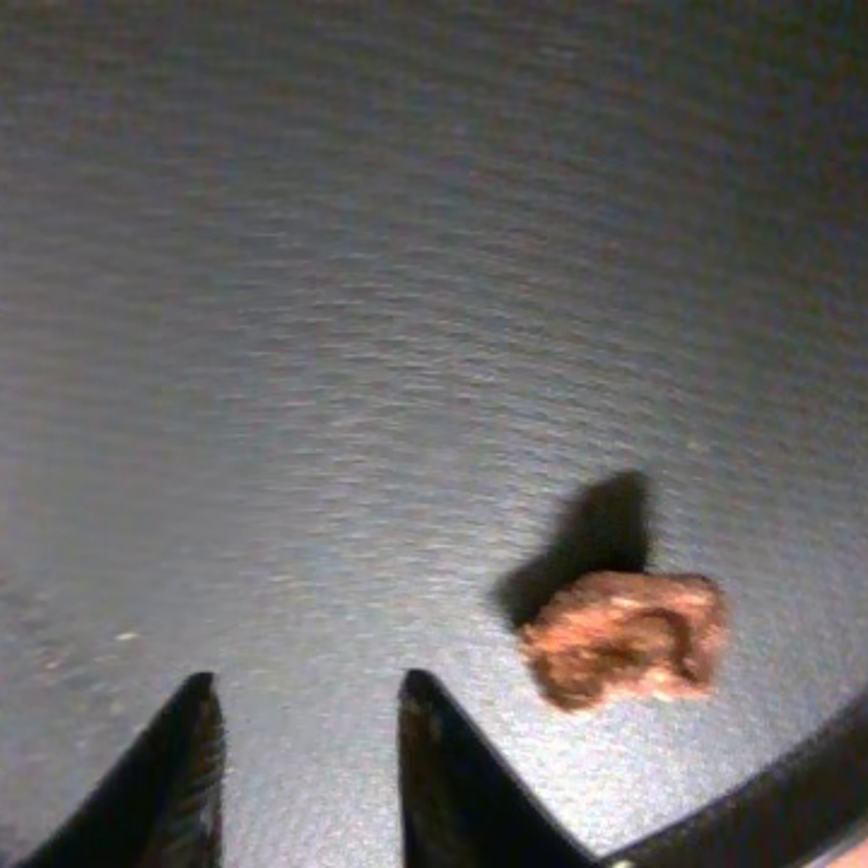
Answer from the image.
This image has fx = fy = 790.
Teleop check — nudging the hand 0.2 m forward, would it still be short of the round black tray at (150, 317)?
No

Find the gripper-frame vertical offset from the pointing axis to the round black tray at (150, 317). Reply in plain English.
It's 0.025 m up in the gripper's frame.

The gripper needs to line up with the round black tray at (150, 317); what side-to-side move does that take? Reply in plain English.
Maybe 0.032 m to the left.

